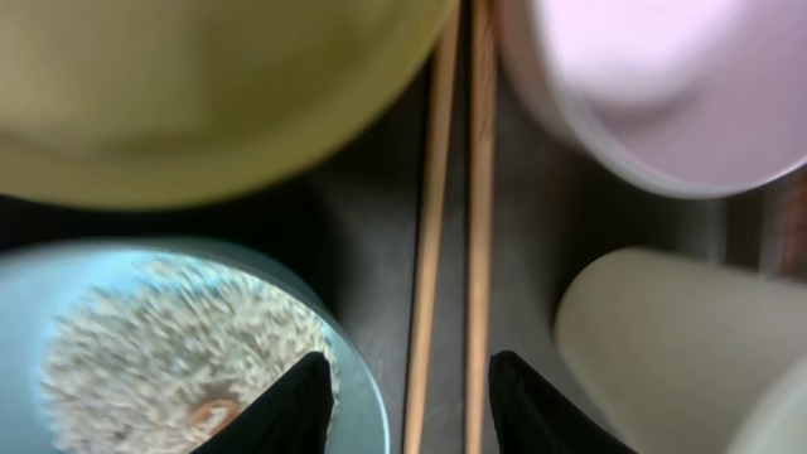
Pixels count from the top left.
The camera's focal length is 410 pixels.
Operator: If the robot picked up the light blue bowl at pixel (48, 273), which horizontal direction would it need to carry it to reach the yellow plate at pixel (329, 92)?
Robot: right
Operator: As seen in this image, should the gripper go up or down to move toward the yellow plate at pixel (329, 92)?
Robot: up
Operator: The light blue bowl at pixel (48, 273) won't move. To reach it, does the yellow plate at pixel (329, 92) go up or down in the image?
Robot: down
